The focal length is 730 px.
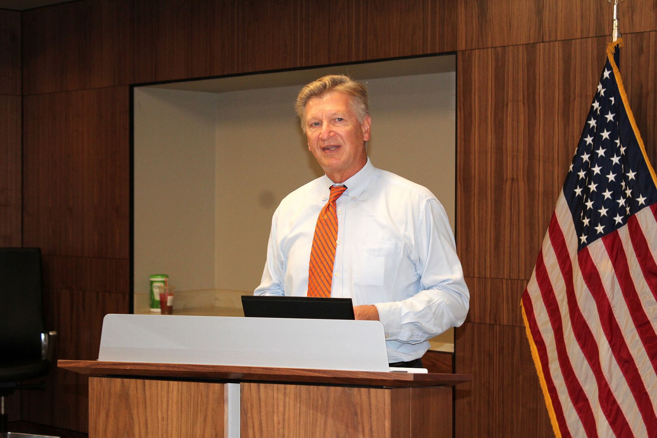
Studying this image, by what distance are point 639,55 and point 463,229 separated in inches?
42.8

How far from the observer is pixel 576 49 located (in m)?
3.21

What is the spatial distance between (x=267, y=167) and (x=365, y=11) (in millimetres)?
1609

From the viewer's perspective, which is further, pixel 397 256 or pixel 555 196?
pixel 555 196

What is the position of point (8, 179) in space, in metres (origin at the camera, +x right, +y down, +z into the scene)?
(-2.26, -0.28, 5.14)

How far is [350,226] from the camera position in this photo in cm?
227

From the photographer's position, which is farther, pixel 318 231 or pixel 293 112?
pixel 293 112

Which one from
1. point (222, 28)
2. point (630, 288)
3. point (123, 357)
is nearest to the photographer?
point (123, 357)

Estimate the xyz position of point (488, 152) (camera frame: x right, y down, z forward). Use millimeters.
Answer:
(755, -316, 3443)

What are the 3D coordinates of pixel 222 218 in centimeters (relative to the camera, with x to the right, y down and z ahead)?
(-78, 0, 532)

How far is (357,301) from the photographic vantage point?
2213mm

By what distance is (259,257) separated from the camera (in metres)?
5.14

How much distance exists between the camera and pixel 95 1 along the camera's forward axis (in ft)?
15.7

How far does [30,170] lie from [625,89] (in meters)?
3.95

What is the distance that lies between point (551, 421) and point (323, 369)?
1909 millimetres

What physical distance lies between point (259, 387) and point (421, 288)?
857 millimetres

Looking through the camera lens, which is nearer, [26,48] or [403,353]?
[403,353]

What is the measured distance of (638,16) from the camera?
305 centimetres

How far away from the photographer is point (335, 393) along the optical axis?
1.44 metres

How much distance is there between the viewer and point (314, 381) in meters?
1.45

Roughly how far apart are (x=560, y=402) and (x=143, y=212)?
9.57 feet

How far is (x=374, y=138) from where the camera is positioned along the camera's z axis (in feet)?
15.1

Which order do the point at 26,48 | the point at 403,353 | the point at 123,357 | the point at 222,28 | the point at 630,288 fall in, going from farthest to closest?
the point at 26,48
the point at 222,28
the point at 630,288
the point at 403,353
the point at 123,357
